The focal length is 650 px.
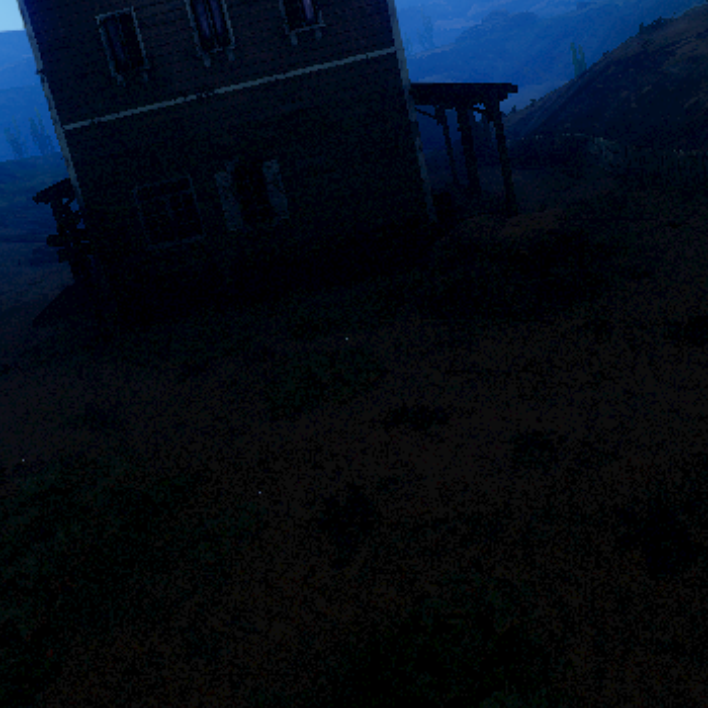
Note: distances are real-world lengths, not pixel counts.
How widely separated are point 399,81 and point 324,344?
6.60 m

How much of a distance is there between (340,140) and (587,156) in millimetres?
13028

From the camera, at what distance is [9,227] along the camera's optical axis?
45.8 metres

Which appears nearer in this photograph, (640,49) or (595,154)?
(595,154)

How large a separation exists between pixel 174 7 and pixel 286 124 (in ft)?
11.5

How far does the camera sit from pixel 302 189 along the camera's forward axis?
1459 centimetres

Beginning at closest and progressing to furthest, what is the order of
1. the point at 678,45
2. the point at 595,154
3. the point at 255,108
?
the point at 255,108 → the point at 595,154 → the point at 678,45

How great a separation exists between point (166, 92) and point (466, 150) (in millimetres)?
8174

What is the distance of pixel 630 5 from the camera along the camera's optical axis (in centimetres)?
6965

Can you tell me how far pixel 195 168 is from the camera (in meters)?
14.3

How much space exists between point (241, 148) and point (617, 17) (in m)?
72.3

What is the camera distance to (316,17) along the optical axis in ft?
44.2

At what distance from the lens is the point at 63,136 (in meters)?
13.8

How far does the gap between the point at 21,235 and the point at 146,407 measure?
40.8 meters

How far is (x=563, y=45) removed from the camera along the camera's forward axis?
7488 cm

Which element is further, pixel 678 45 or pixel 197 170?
pixel 678 45

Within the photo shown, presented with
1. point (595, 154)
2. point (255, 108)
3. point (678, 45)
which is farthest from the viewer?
point (678, 45)

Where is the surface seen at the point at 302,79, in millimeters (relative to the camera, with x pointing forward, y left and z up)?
(13750, 1153, 6158)

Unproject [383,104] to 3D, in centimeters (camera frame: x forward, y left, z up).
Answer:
(1403, -66, 566)

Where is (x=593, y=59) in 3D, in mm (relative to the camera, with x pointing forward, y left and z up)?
(69804, -26638, 32834)

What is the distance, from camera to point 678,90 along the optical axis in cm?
2463

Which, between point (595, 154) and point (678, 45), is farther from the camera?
point (678, 45)

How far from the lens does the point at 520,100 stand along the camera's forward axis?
71820mm
